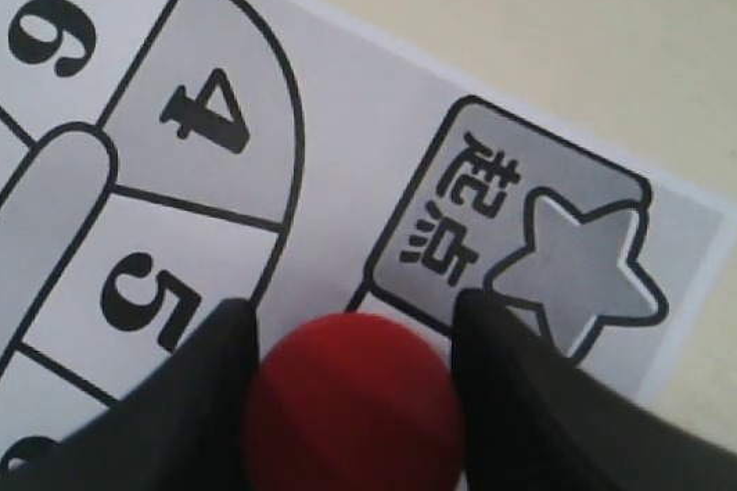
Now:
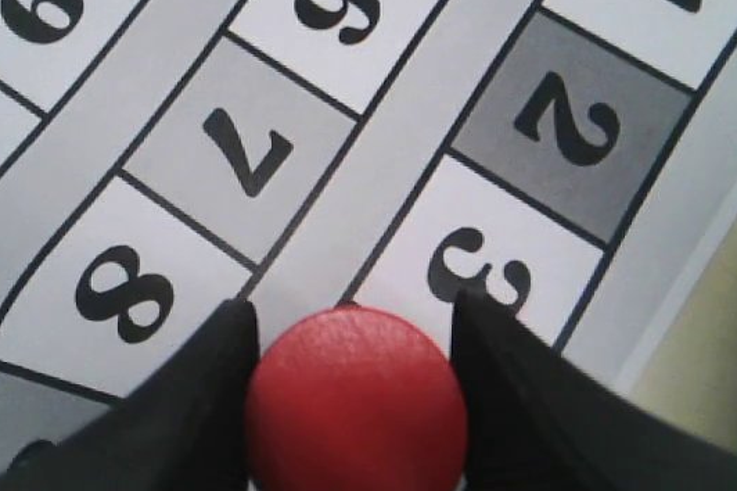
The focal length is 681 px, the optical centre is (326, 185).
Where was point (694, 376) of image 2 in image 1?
out of view
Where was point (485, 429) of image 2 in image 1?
on the gripper
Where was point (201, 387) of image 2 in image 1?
on the gripper
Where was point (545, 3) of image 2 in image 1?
hidden
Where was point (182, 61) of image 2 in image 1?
out of view
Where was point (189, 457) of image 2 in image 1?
on the gripper
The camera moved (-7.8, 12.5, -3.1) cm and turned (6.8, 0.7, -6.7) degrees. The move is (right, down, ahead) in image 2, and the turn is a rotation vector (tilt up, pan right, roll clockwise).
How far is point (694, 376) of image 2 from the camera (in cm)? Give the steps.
Same point in image 1: out of view, so can't triangulate
Depth by eye ≈ 15.0 cm
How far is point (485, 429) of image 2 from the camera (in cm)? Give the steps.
Same point in image 1: it moves with the camera, so can't triangulate
Depth by eye ≈ 9.7 cm
